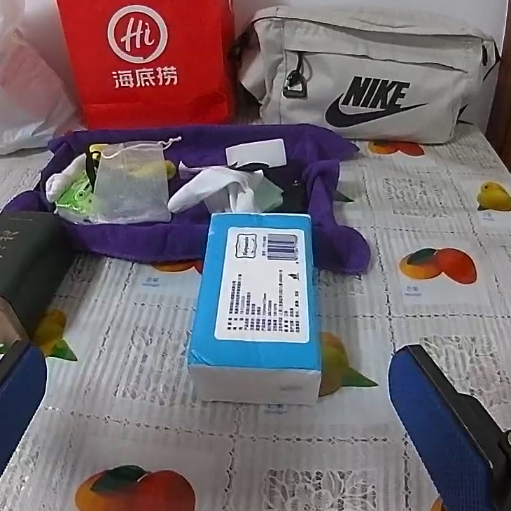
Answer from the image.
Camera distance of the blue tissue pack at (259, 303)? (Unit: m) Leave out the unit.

0.304

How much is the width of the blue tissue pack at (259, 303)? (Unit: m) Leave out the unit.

0.087

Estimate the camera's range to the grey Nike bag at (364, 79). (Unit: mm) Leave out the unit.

525

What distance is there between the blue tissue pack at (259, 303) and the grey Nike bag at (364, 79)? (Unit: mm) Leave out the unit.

371

